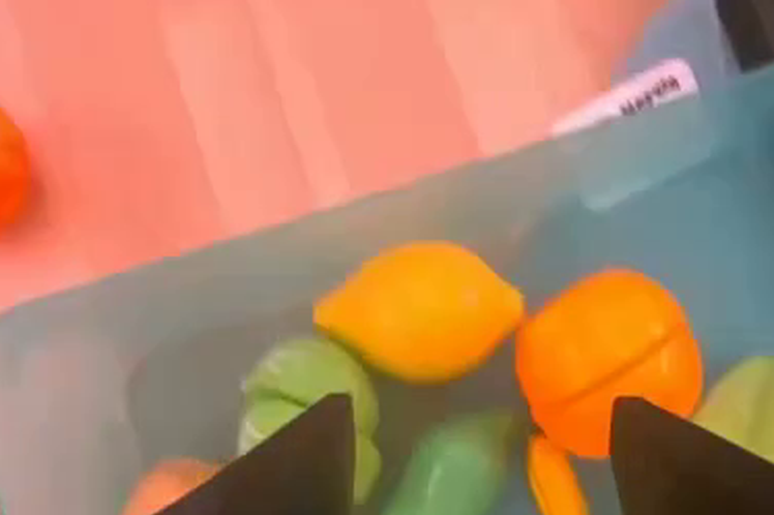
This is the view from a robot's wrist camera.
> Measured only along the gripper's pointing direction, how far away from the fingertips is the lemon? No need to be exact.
3 inches forward.
